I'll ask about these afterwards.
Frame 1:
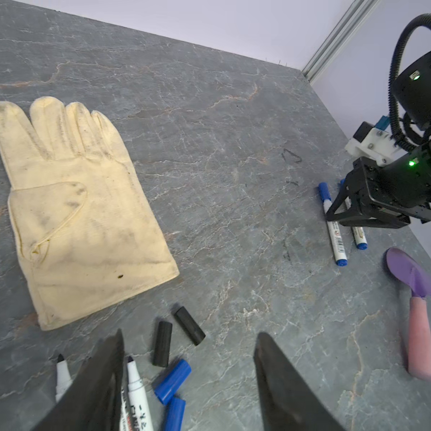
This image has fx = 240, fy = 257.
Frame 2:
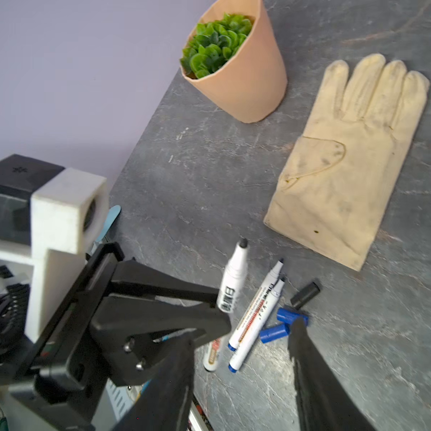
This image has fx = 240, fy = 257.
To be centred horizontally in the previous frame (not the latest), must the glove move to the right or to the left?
right
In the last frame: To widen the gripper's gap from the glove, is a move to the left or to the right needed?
left
